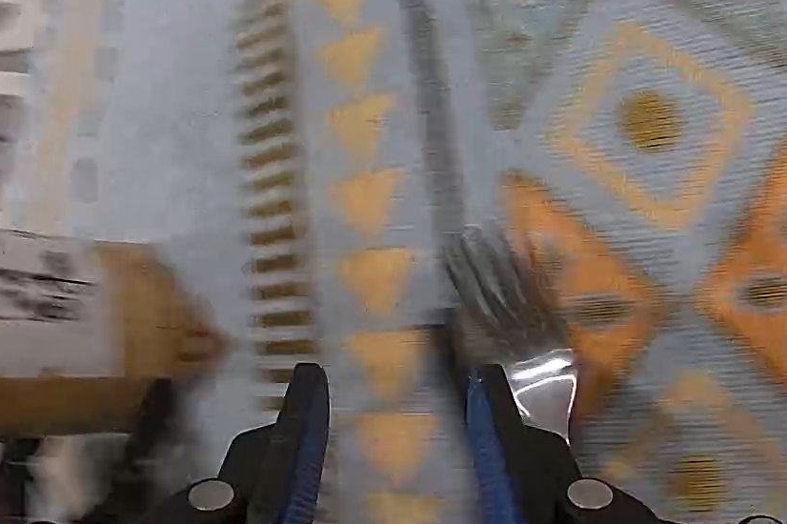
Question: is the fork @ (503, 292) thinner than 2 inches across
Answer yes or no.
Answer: Yes

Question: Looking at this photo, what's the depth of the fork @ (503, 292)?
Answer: 6.6 inches

